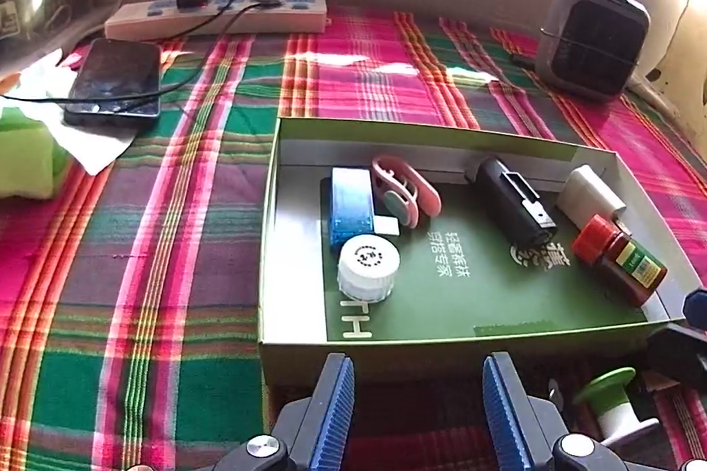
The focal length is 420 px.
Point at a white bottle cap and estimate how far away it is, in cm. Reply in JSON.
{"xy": [368, 258], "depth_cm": 19.1}
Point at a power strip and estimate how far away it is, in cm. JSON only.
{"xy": [303, 13], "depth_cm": 38.6}
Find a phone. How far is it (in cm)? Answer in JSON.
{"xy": [120, 69], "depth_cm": 26.4}
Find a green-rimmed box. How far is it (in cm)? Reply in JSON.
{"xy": [468, 296], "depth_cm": 21.4}
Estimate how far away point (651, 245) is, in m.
0.256
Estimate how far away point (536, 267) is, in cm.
24.0
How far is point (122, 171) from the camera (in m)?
0.220
